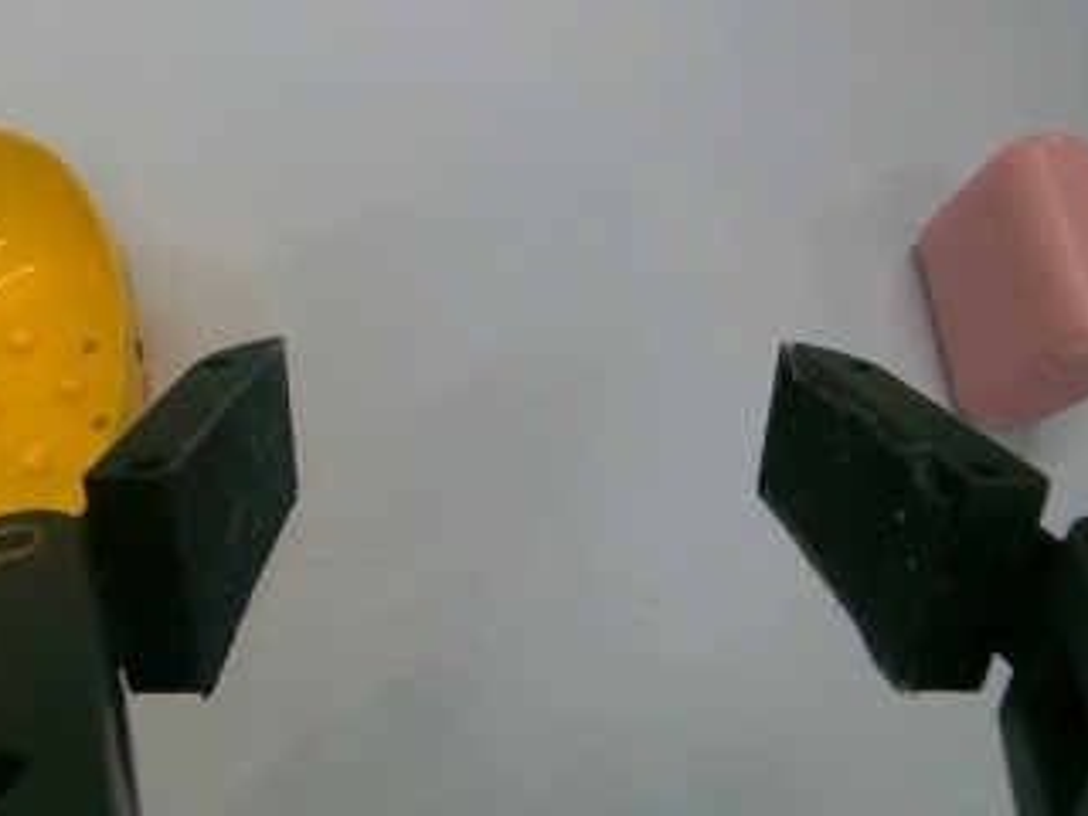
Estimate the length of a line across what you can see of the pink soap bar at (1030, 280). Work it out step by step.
Actual span ~ 7.6 cm
Endpoints: (983, 169), (1081, 400)
Span in the image = sqrt((1081 - 983)**2 + (400 - 169)**2) = 251 px
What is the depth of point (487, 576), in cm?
20.4
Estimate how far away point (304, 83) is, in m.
0.279
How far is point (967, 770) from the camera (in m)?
0.191
